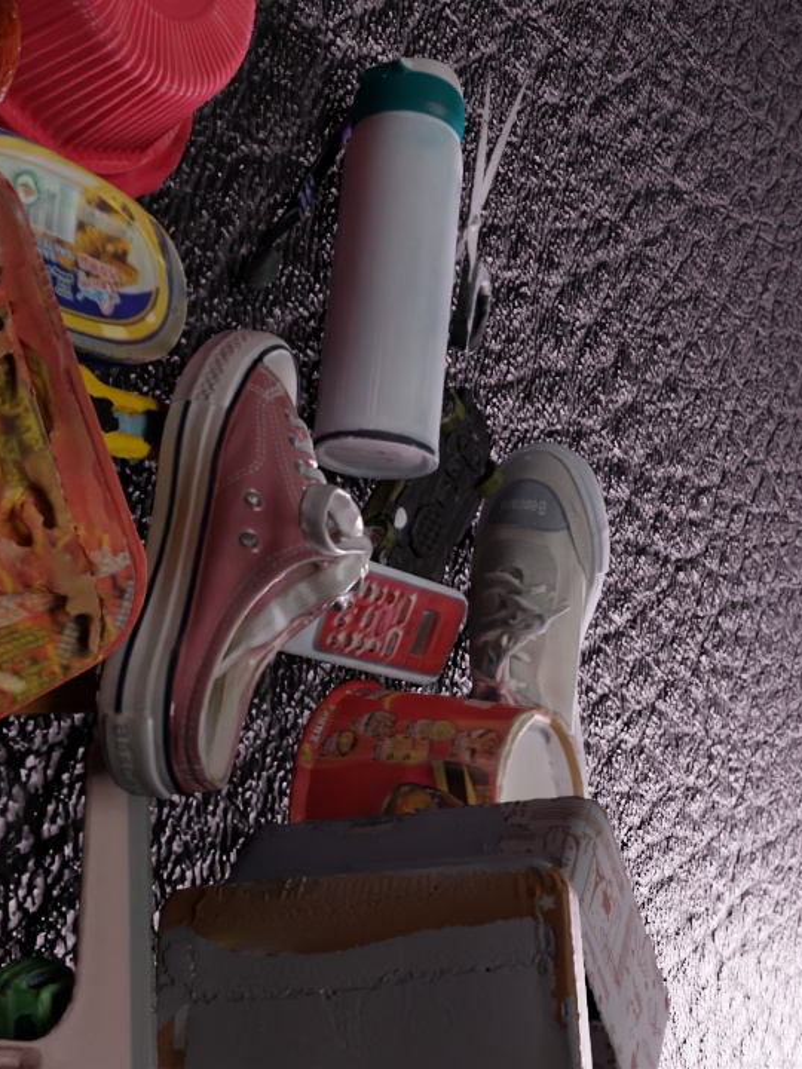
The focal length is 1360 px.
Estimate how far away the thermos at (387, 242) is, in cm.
72.4
